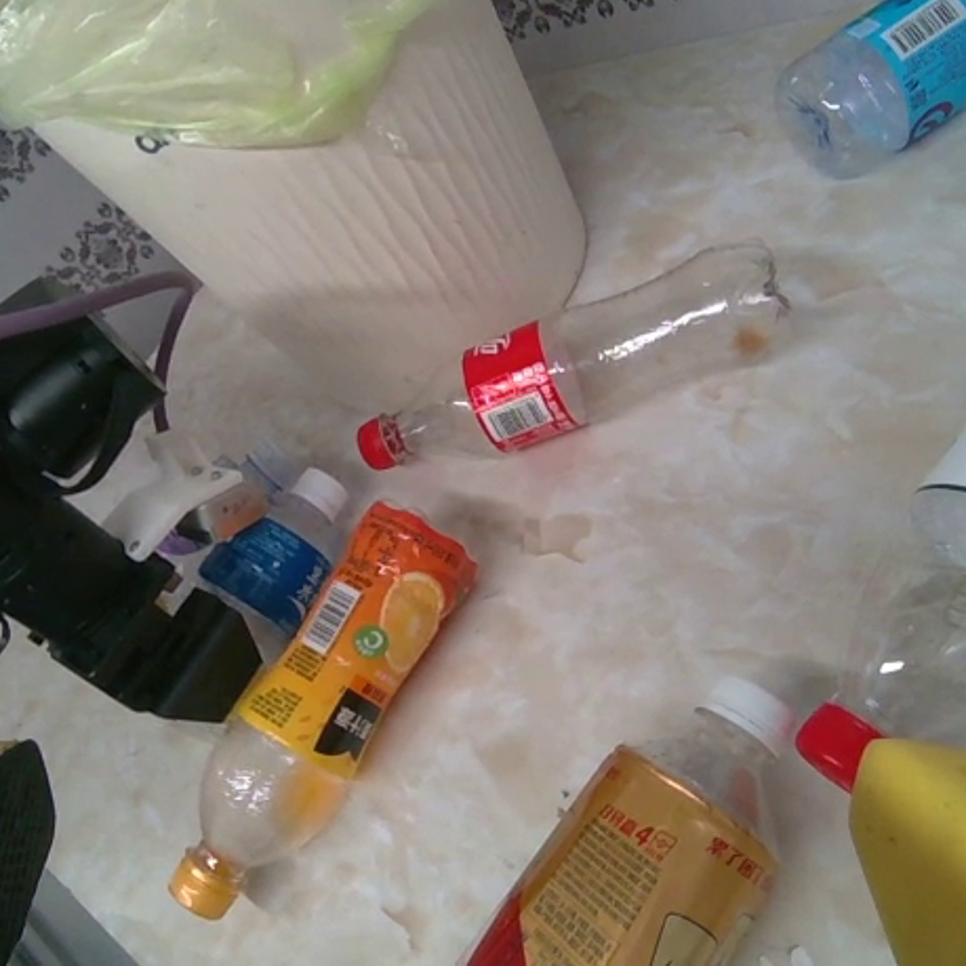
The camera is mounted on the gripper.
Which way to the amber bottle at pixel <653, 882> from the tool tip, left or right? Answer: right
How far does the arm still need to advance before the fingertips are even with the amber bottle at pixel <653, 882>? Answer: 0.104 meters
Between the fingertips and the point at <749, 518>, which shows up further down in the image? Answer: the fingertips
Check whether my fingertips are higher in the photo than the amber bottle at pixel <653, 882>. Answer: yes
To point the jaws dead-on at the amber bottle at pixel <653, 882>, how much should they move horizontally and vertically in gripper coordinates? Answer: 0.064 meters right, 0.153 meters down
